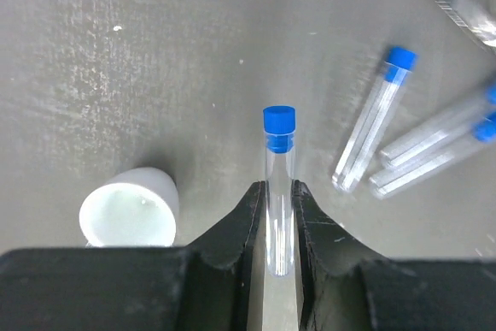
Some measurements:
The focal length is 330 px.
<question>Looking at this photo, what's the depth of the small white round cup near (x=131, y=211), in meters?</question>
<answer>~0.175 meters</answer>
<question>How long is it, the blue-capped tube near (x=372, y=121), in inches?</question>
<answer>~3.4 inches</answer>
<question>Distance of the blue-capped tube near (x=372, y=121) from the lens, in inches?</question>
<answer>~7.4 inches</answer>
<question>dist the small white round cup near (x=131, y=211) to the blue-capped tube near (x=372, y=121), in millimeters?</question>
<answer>~140 millimeters</answer>
